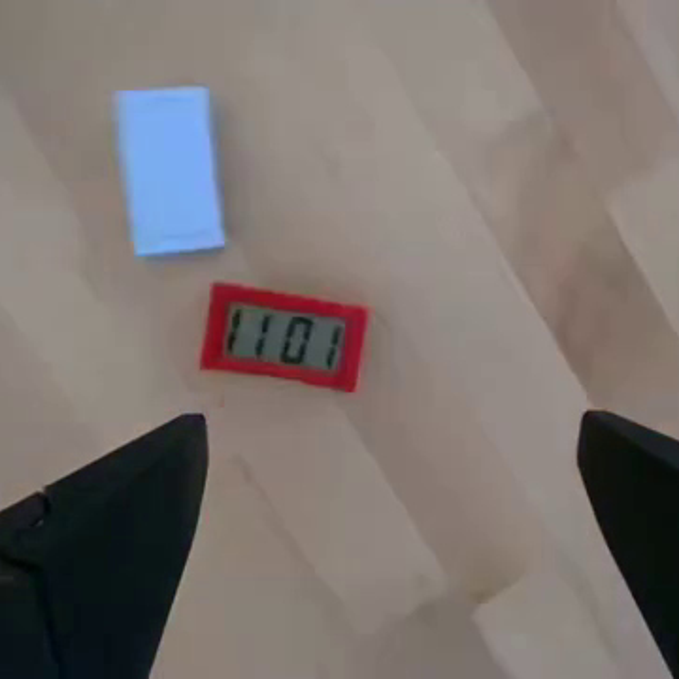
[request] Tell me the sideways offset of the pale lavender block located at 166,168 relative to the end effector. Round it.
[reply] 3 inches left
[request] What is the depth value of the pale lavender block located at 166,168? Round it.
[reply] 9 inches
